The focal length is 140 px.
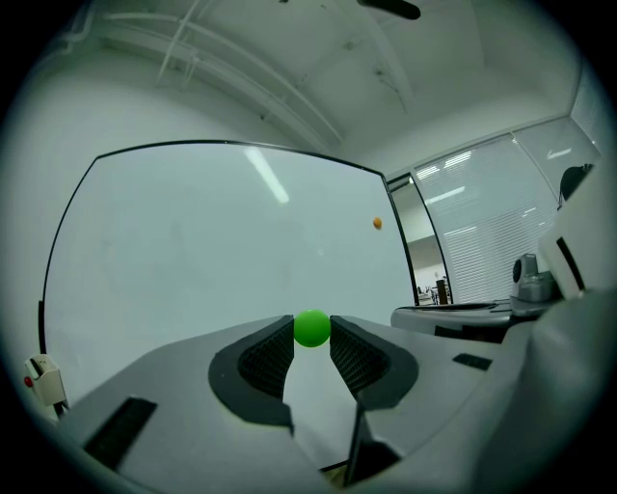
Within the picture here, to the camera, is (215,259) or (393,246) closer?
(215,259)

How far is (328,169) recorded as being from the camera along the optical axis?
1.362 feet

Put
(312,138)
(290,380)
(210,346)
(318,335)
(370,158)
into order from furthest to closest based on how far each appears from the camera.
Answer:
(312,138) > (370,158) > (290,380) > (318,335) > (210,346)

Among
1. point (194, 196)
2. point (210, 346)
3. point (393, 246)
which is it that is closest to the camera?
point (210, 346)

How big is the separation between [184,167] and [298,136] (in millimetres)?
2119

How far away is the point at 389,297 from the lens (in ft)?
1.07

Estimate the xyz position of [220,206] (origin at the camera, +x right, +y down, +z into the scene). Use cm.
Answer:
(-19.1, -8.3, 27.5)

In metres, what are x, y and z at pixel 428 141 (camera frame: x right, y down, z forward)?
(1.282, -1.138, 1.117)

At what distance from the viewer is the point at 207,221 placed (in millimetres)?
257

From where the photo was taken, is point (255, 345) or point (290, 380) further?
point (290, 380)

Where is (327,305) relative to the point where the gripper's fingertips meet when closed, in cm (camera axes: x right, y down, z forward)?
(2.5, 6.5, 16.6)

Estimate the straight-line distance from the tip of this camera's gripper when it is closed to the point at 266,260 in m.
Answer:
0.19

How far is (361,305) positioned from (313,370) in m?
0.16

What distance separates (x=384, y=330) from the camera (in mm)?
73

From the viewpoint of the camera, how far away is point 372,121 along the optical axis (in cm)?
159.9

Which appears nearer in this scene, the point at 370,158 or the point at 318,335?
the point at 318,335

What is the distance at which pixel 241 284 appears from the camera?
24.1 centimetres

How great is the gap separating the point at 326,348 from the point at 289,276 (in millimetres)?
157

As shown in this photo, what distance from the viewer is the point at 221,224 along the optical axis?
0.26 m

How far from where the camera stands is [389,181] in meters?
1.40

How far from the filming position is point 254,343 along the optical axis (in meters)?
0.06

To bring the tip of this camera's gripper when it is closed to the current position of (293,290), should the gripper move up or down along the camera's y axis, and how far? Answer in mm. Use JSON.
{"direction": "down", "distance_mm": 32}

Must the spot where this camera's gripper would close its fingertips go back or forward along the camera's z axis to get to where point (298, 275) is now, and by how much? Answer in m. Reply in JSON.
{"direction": "forward", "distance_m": 0.169}

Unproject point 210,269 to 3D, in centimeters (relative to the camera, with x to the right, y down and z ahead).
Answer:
(-18.0, 4.3, 23.1)

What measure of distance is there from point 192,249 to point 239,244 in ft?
0.30

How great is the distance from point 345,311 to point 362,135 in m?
2.32

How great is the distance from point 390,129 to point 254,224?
7.091ft
